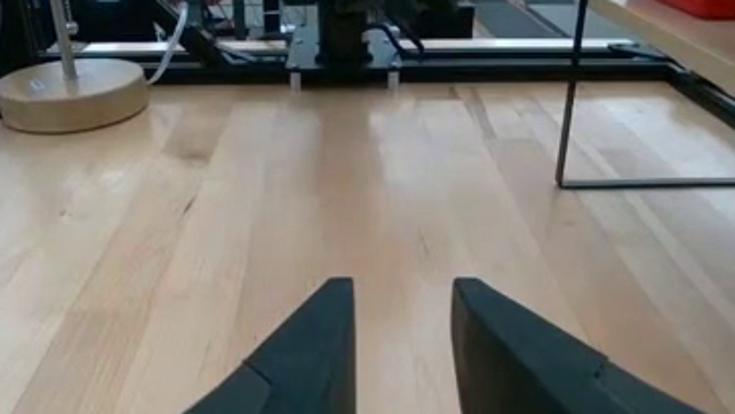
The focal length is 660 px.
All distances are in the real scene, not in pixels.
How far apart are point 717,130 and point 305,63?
429 millimetres

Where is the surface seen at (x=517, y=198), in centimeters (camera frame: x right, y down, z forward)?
(11.4, -0.6, 50.2)

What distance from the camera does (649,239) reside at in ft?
1.49

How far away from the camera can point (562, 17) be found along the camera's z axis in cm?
348.7

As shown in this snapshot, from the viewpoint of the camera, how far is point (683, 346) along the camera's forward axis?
1.171 feet

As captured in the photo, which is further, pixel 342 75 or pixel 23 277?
pixel 342 75

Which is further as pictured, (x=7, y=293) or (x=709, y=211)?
(x=709, y=211)

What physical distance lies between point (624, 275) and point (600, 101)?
337mm

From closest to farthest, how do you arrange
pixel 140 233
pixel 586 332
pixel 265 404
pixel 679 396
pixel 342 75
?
pixel 265 404 → pixel 679 396 → pixel 586 332 → pixel 140 233 → pixel 342 75

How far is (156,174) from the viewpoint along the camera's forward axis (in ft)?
1.74

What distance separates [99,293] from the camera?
385mm

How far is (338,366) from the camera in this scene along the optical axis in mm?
75

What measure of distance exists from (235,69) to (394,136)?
0.773 feet

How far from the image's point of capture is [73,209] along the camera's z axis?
477mm

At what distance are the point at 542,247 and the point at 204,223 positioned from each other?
234 mm

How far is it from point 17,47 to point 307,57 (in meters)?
0.33

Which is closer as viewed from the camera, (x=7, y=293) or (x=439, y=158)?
(x=7, y=293)

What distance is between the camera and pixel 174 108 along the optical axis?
0.67 meters

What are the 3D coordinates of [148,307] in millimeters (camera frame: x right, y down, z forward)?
(-127, 58, 375)

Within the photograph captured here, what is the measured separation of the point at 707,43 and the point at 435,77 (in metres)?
0.44

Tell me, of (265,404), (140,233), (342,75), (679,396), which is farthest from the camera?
(342,75)

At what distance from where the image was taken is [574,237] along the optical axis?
45.5 centimetres

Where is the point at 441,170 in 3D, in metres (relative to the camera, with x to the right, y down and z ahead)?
(0.061, -0.030, 0.547)
